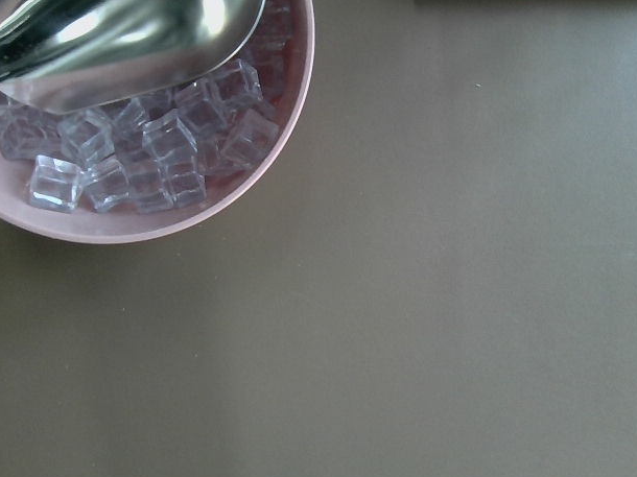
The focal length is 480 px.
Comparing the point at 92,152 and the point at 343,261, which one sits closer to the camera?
the point at 92,152

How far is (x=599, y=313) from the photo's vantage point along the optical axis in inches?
13.60

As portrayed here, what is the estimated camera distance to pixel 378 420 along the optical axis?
0.338 metres

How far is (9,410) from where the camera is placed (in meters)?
0.323

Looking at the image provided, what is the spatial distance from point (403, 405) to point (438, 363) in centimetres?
3.8

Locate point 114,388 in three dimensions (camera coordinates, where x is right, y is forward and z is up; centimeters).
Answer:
(-13.8, 32.7, -10.2)

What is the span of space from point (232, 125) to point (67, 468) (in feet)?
0.848

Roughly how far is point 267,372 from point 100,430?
12.0 centimetres

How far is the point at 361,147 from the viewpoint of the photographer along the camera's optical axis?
1.086 feet

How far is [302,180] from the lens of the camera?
330mm

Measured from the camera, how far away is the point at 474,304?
0.340 metres

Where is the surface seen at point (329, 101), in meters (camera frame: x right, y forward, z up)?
(0.007, 0.329, 0.093)

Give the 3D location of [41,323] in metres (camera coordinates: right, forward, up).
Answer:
(-0.186, 0.322, -0.057)

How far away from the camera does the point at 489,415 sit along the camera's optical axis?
0.343 metres

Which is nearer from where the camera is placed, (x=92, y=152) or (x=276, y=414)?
(x=92, y=152)

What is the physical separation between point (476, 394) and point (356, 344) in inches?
3.66

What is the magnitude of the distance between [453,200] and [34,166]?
260mm

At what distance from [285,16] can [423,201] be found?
0.495 ft

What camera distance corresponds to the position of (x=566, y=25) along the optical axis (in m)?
0.337

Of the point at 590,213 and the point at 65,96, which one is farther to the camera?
the point at 590,213

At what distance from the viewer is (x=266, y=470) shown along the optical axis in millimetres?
335
